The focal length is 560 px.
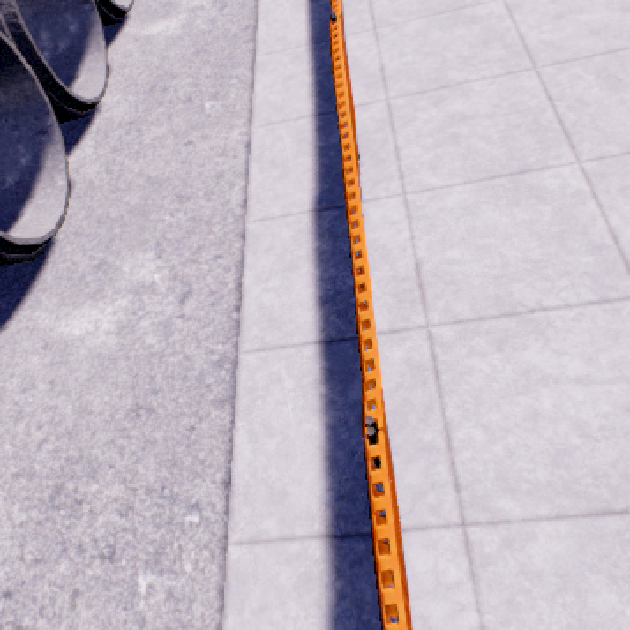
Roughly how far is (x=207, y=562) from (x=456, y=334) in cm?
200

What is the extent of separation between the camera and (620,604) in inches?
98.2

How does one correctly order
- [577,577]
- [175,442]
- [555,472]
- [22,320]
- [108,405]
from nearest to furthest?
1. [577,577]
2. [555,472]
3. [175,442]
4. [108,405]
5. [22,320]

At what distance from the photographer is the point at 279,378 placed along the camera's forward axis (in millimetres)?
3583

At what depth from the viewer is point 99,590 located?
3.13 meters

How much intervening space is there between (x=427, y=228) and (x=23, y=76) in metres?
3.94

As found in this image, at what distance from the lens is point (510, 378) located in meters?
3.27

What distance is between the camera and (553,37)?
204 inches

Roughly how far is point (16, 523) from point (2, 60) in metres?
3.98

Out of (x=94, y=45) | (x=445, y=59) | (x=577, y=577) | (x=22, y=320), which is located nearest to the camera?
(x=577, y=577)

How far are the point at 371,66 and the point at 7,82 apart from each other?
3366 mm

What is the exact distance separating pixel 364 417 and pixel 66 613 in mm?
2290

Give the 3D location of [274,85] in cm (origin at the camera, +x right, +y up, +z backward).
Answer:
(-41, 223, -567)

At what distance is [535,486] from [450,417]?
56 cm

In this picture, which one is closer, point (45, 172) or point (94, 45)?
point (45, 172)

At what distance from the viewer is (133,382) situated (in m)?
3.99

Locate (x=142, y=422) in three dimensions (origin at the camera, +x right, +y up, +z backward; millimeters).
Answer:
(-1177, -742, -3764)

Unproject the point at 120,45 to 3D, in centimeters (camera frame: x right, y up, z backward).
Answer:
(-247, 339, -727)

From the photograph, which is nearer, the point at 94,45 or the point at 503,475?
the point at 503,475

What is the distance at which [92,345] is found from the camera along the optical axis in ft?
14.1

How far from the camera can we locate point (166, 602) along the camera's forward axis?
3.01 meters

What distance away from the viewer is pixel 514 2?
565 cm

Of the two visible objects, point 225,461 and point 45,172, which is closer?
point 225,461
